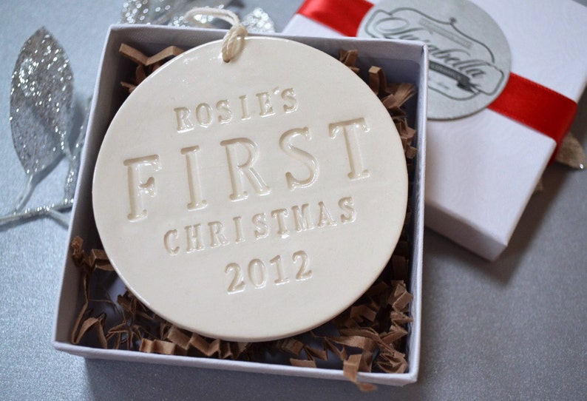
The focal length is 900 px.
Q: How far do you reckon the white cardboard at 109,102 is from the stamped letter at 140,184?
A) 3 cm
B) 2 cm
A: A
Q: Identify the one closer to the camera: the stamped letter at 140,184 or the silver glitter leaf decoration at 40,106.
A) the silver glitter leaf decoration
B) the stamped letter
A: B
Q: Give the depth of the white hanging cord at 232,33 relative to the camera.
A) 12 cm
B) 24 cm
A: B
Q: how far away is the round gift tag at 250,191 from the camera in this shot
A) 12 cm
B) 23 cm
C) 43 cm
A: B
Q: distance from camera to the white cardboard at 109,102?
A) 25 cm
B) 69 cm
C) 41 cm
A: A
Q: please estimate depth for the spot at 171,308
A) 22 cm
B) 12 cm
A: A
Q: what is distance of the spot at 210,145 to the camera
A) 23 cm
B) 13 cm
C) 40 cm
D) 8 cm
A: A
